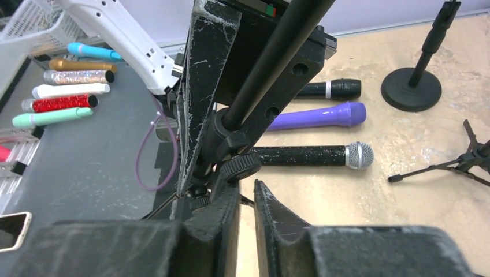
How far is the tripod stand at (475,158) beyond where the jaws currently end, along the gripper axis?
roughly 5.9 in
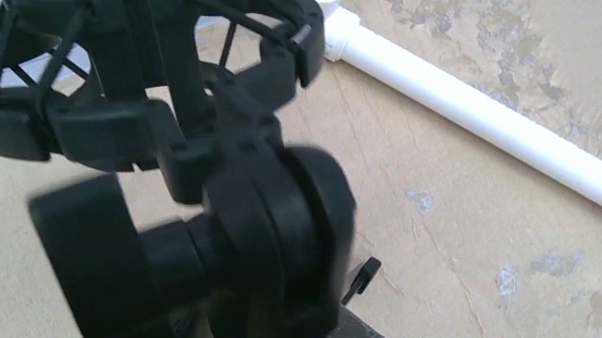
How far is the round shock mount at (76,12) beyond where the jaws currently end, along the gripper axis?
roughly 1.0 in
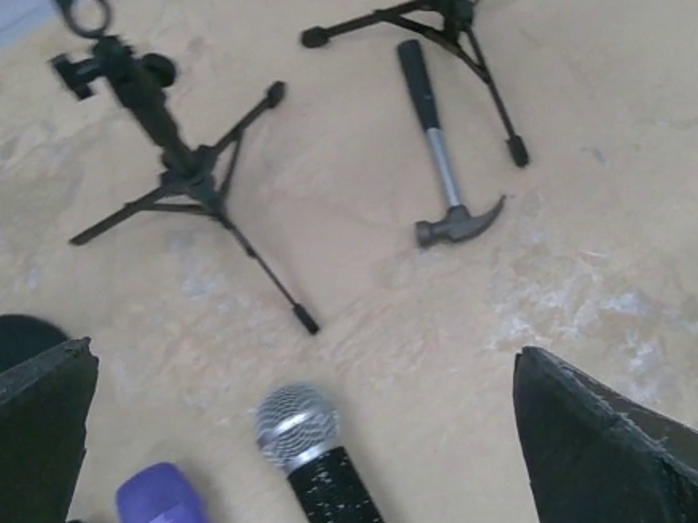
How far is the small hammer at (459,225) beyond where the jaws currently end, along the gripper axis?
roughly 9.2 in
